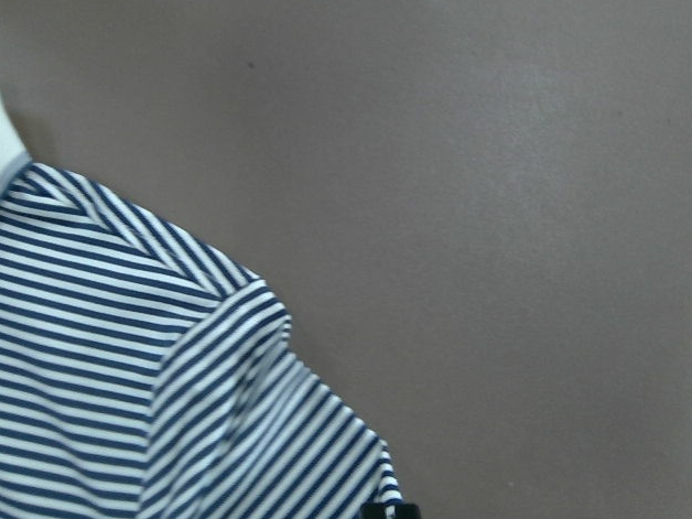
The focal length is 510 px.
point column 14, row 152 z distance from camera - 226 mm
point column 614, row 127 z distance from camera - 226 mm
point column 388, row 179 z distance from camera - 226 mm
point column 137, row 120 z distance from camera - 241 mm
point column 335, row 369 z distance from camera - 209 mm
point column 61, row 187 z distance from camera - 228 mm
